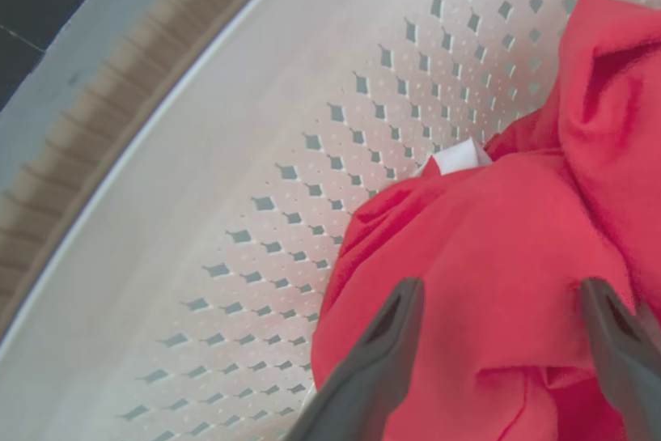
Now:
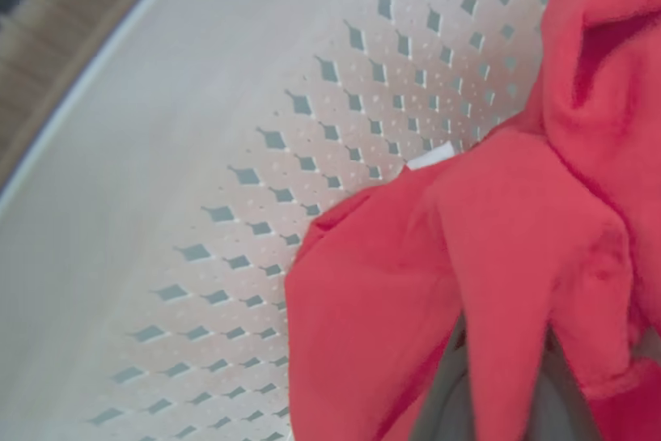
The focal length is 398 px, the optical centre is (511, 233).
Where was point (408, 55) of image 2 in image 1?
[449, 50]
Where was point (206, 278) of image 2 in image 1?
[246, 259]
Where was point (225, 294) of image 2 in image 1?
[259, 275]
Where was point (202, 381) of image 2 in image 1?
[234, 352]
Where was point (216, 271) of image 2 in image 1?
[255, 254]
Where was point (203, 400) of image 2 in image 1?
[232, 370]
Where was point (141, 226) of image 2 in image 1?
[202, 200]
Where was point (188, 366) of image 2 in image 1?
[224, 338]
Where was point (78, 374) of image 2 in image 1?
[133, 336]
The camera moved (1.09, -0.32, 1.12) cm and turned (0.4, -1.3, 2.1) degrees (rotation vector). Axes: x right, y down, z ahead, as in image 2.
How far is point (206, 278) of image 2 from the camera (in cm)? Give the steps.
In image 1: (246, 259)
Lens distortion: too large to triangulate
Estimated depth ≈ 11.9 cm
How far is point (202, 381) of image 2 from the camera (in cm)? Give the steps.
In image 1: (234, 352)
Lens distortion: too large to triangulate
Estimated depth ≈ 13.5 cm
